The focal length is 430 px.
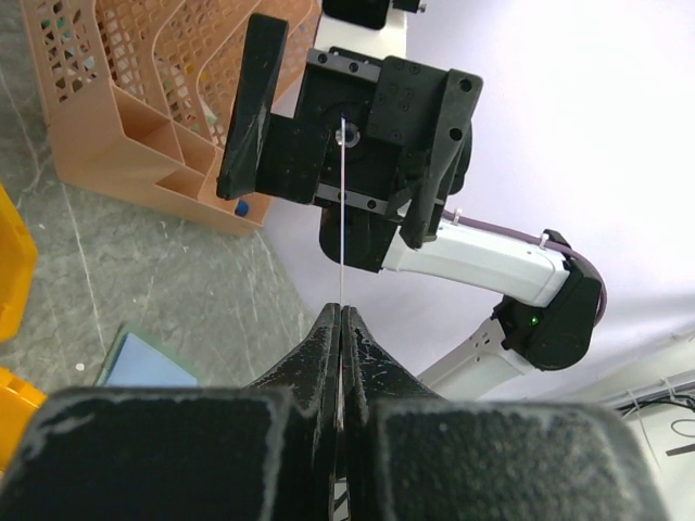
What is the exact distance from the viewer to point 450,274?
405 millimetres

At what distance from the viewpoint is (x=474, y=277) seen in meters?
0.407

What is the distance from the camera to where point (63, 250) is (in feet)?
1.264

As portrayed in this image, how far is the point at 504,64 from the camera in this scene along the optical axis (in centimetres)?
70.3

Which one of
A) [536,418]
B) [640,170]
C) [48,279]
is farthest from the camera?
[640,170]

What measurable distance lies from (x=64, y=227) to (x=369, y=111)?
0.318 metres

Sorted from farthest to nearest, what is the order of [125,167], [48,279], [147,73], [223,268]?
[223,268], [147,73], [125,167], [48,279]

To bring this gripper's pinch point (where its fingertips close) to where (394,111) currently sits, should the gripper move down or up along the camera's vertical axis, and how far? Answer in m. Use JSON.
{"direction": "up", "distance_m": 0.106}

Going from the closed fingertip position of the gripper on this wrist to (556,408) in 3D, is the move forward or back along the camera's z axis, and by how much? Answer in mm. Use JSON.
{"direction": "back", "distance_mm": 116}

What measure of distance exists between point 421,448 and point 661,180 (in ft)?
2.975

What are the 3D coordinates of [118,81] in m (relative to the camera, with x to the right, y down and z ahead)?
(-0.278, -0.222, 0.514)

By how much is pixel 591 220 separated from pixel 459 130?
0.662 m

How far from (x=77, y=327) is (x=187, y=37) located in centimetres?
43.2

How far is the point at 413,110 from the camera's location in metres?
0.246

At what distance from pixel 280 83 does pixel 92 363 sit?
542mm

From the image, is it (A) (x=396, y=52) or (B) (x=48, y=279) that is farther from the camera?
(B) (x=48, y=279)

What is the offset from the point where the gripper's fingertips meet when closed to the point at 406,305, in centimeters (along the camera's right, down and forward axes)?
(11.8, 6.5, 69.4)

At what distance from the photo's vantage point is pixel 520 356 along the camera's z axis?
47.6 centimetres

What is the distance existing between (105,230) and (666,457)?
1.032 meters

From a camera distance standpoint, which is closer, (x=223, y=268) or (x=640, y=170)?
(x=223, y=268)

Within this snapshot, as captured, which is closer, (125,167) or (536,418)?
(536,418)

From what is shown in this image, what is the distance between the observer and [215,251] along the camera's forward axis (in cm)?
61.9

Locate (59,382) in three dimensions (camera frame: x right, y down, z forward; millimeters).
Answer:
(-226, 94, 330)

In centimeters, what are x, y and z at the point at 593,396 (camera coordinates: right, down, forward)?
(49.7, 26.8, 84.7)

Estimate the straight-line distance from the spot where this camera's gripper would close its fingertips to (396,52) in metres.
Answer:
0.194

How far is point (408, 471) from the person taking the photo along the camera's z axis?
3.0cm

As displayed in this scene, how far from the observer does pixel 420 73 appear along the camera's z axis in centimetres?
24.2
